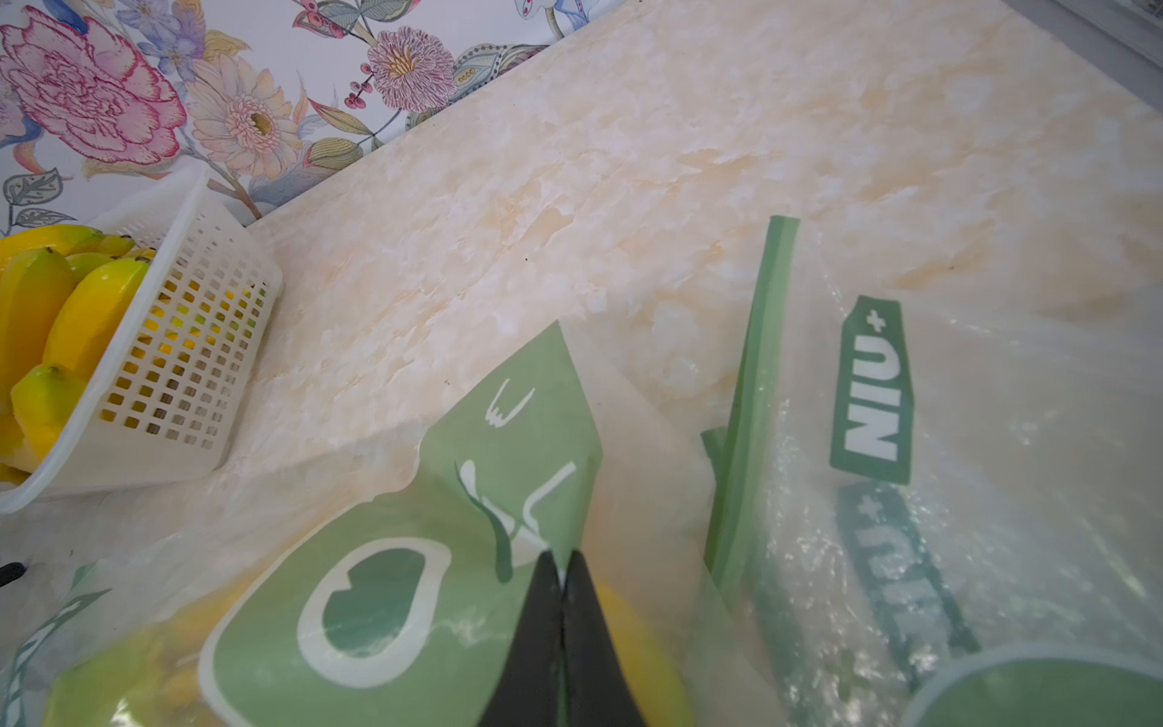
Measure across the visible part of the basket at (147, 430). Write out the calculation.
Real size ≈ 21.9 cm
Opposite edges: (108, 489), (207, 189)
Apparent size = sqrt((207 - 108)^2 + (489 - 189)^2) = 316 px
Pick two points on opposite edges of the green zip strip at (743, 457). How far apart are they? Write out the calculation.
Real size ≈ 15.5 cm
Opposite edges: (720, 591), (786, 217)
Apparent size = sqrt((786 - 720)^2 + (591 - 217)^2) = 380 px
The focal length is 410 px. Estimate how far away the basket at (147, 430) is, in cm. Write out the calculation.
Depth = focal length * real size / apparent size = 410 * 21.9 / 316 = 28.4 cm
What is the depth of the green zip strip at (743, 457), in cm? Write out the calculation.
Depth = focal length * real size / apparent size = 410 * 15.5 / 380 = 16.7 cm
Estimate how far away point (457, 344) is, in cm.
28.6
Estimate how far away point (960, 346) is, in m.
0.170
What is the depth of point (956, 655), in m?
0.136
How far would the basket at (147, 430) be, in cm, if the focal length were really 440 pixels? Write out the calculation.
Depth = focal length * real size / apparent size = 440 * 21.9 / 316 = 30.5 cm
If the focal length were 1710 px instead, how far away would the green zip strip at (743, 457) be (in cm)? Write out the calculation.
Depth = focal length * real size / apparent size = 1710 * 15.5 / 380 = 69.8 cm
